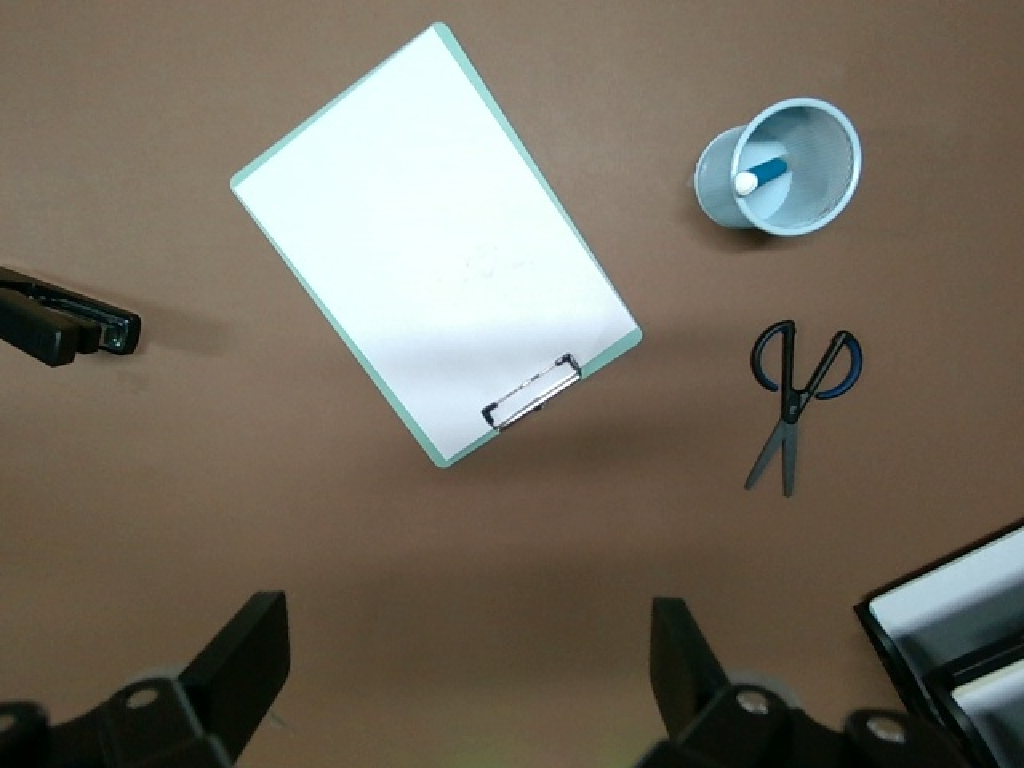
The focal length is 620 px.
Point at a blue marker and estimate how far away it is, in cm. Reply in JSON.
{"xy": [748, 180], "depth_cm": 40.6}
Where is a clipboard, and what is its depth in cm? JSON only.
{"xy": [407, 207], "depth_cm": 52.2}
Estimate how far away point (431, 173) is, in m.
0.516
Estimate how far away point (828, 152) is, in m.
0.442
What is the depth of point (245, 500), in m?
0.583
